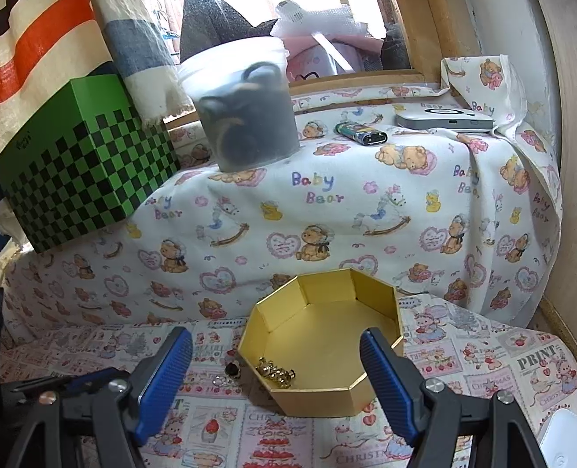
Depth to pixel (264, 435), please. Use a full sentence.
From the lens, pixel (264, 435) is about 5.9 in away.
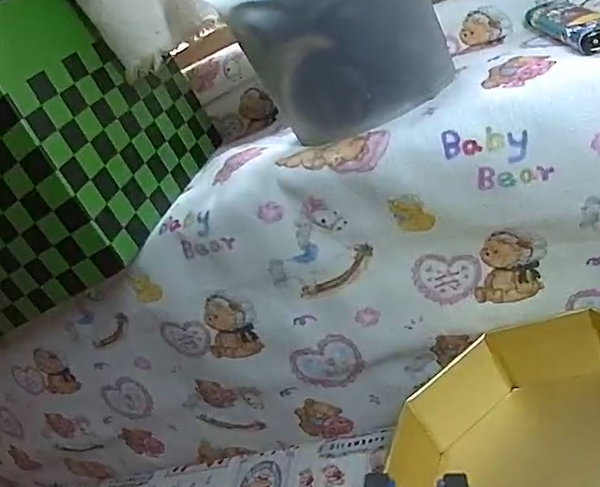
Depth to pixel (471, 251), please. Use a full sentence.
From the lens, pixel (471, 251) is about 8.8 in away.
